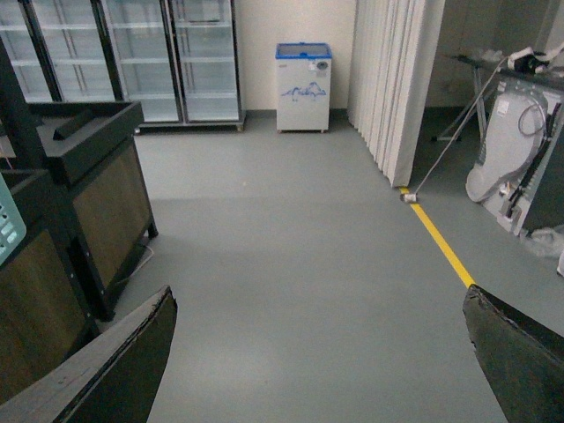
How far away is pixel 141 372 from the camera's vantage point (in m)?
0.08

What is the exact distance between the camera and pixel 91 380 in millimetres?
66

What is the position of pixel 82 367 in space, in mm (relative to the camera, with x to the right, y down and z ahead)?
(-37, 28, 65)

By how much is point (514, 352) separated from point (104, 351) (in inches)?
3.58

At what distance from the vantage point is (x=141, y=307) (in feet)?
0.28

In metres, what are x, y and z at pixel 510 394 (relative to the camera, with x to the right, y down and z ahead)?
(0.054, 0.042, 0.082)

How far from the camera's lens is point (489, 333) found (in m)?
0.09

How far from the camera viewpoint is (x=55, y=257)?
1000 mm

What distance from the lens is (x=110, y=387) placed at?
2.84 inches

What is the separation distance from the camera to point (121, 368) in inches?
2.93

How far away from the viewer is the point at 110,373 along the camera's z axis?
72 mm

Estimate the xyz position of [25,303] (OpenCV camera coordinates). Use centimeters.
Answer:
(-65.4, 22.3, 88.2)

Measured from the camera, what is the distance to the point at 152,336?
87mm
